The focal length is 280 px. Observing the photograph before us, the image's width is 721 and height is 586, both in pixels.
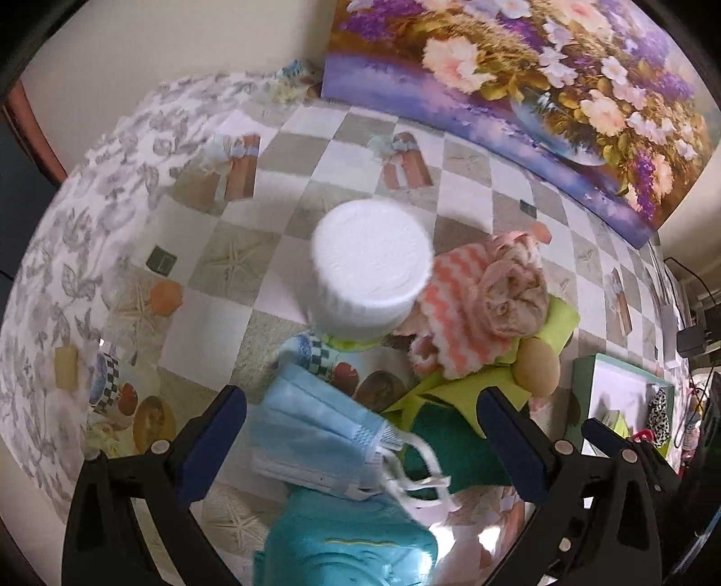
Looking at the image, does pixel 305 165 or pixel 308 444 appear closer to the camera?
pixel 308 444

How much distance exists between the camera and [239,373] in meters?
0.18

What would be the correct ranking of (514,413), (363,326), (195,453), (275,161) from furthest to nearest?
1. (275,161)
2. (363,326)
3. (514,413)
4. (195,453)

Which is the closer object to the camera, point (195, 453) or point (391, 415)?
point (195, 453)

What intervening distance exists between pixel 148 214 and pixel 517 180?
428mm

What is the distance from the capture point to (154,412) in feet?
0.52

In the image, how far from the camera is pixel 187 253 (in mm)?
198

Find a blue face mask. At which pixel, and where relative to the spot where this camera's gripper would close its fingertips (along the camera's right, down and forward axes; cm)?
(316, 433), offset (-2.5, 3.8, 2.0)

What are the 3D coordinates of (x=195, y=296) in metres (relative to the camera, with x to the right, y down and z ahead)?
(-0.130, -0.011, 0.191)

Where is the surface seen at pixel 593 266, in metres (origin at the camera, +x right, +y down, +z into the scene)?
(0.304, -0.057, 0.259)

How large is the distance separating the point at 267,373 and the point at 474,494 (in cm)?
19.1

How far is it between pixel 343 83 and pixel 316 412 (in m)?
0.36

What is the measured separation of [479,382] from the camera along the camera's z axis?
0.567 feet

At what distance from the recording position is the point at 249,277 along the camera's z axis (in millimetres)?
204

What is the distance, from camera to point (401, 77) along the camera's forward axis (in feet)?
0.79

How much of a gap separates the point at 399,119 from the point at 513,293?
26.5 centimetres

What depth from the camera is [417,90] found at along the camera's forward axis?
0.25 metres

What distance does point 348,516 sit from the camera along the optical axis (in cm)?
10.5
